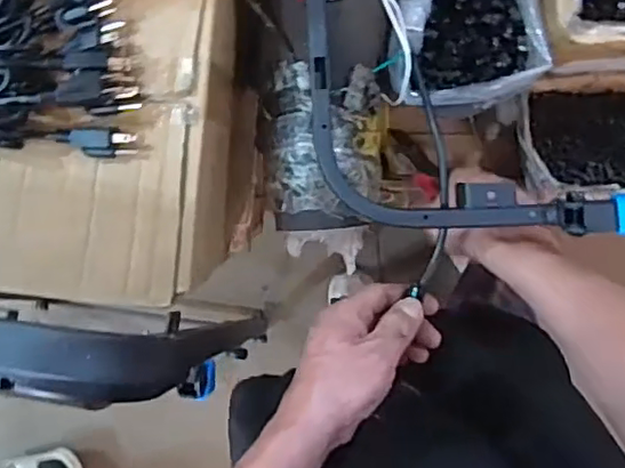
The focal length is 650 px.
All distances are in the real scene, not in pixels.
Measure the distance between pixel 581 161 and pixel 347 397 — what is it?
40.2cm

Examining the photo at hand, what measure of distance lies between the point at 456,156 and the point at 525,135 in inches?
4.52

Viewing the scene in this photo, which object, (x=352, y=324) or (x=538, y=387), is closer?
(x=352, y=324)

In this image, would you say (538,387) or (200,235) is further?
(538,387)

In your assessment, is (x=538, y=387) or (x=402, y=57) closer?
(x=402, y=57)

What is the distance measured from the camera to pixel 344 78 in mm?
547

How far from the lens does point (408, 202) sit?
800mm

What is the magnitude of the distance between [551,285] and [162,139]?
32.0cm

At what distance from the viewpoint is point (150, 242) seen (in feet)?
1.707

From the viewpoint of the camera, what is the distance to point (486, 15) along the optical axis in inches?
24.04

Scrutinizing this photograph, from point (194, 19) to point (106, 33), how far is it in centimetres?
7.4

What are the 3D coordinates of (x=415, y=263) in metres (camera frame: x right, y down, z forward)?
(0.208, 0.052, 1.395)

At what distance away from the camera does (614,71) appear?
27.41 inches

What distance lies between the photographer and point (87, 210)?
0.521m

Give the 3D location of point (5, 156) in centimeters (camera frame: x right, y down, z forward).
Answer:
(-26.0, -6.5, 51.9)

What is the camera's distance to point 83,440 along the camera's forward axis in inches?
59.77

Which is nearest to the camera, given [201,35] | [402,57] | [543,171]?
[201,35]

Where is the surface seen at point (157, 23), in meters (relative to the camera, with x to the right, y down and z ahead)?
(-0.128, -0.174, 0.506)

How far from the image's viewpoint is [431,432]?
2.139ft

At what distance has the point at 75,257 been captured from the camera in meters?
0.521

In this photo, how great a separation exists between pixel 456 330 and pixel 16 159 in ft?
2.063

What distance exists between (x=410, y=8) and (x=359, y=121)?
11.5 centimetres

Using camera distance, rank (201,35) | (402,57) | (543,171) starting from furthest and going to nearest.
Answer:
(543,171) → (402,57) → (201,35)
